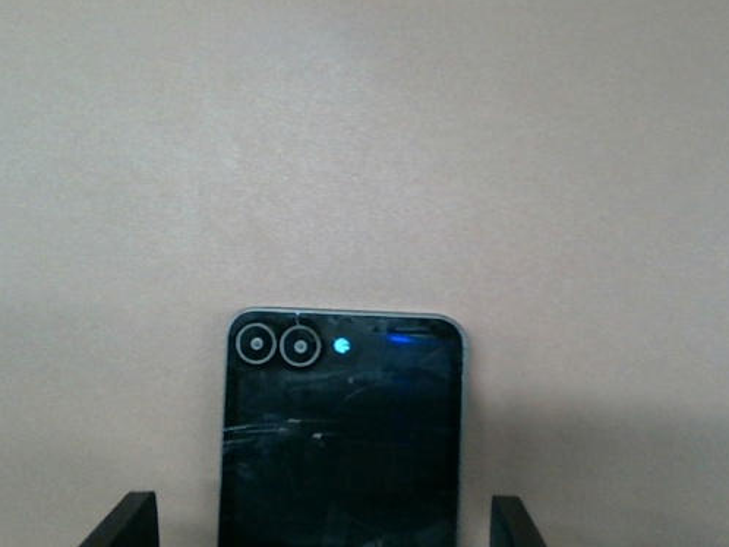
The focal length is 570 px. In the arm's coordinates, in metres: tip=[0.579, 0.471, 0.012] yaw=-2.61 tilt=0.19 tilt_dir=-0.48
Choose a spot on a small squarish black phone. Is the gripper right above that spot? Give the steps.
Small squarish black phone: at (341, 455)
Spot straight below the gripper: (332, 503)
Error right in the image ≈ 0.004 m
Error up in the image ≈ 0.014 m
Image right, in the arm's axes = (cos(yaw), sin(yaw)) = (cos(-2.61), sin(-2.61)) = (-0.862, -0.507)
Image up, in the arm's axes = (-sin(yaw), cos(yaw)) = (0.507, -0.862)
Move = error right × image right + error up × image up = 0.004 × (-0.862, -0.507) + 0.014 × (0.507, -0.862) = (0.004, -0.014) m
Target = tip + move = (0.579, 0.471) + (0.004, -0.014) = (0.583, 0.457) m
Length of the move = √(0.004² + (-0.014)²) = 0.015 m
Lined up (within 0.02 m)? 0.015 < 0.02, so yes
